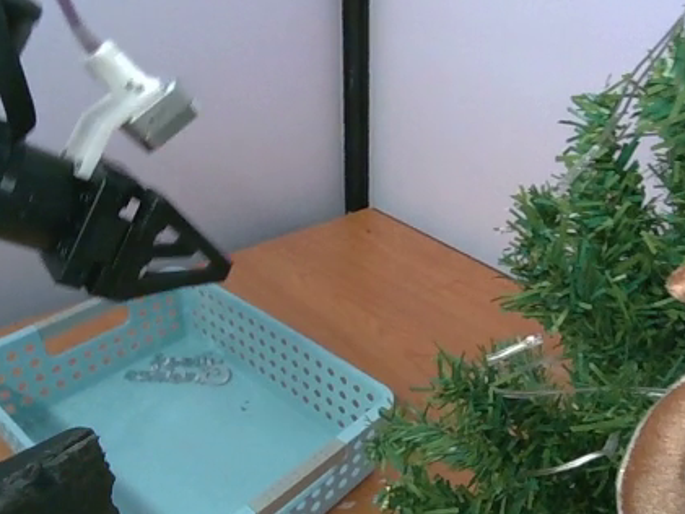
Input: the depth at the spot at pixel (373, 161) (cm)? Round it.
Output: About 99 cm
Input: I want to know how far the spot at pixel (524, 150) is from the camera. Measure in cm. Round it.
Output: About 75 cm
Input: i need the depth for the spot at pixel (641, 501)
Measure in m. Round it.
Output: About 0.17 m
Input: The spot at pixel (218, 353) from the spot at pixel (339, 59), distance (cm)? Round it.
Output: About 49 cm
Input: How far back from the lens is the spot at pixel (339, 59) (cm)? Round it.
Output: About 93 cm
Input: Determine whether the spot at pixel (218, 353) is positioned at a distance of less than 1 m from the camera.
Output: Yes
